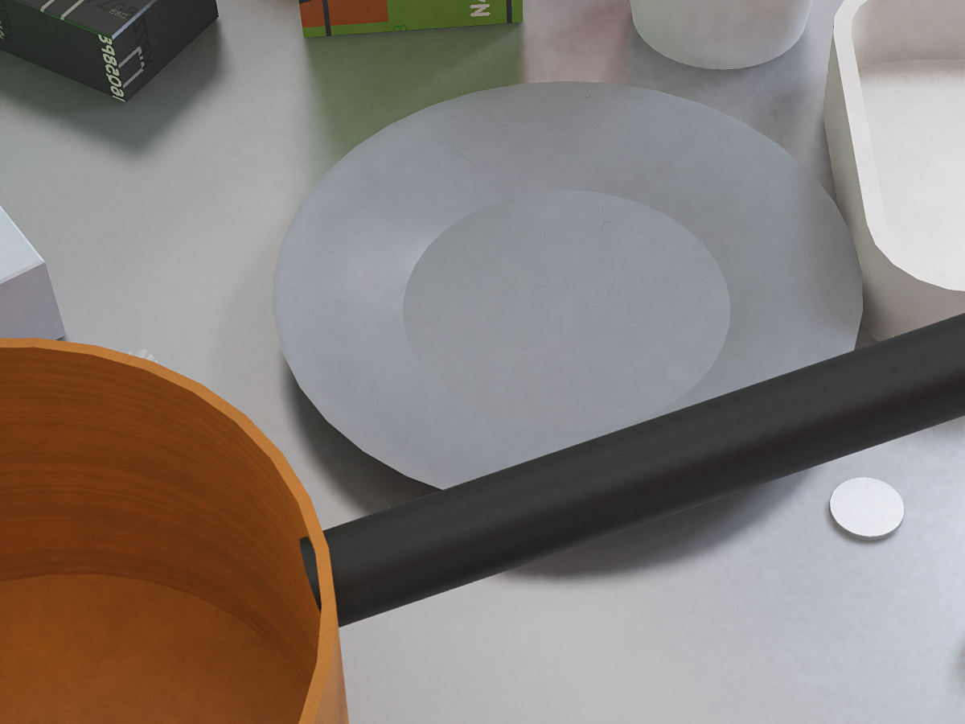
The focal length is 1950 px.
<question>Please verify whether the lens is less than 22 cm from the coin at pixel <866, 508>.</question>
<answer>Nope.</answer>
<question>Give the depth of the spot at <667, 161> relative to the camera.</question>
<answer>62.8 cm.</answer>
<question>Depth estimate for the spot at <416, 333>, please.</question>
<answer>59.1 cm.</answer>
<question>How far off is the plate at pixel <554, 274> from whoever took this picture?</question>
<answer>60.5 cm.</answer>
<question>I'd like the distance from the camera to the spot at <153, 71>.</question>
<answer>67.7 cm.</answer>
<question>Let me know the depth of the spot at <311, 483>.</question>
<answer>56.0 cm.</answer>
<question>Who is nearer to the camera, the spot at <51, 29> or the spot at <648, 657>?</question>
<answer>The spot at <648, 657>.</answer>
